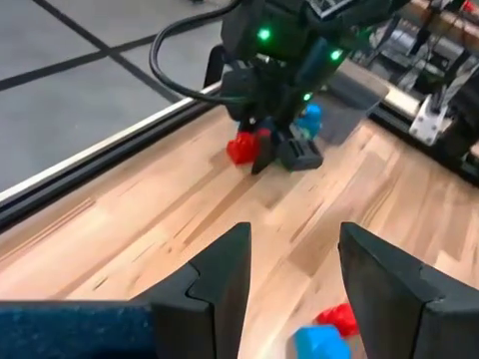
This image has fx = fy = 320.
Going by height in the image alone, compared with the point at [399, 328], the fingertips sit higher.
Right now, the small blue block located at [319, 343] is 23.2cm from the gripper tips.
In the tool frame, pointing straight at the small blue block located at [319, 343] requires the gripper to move down.
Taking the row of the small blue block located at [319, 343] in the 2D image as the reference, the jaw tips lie above it.
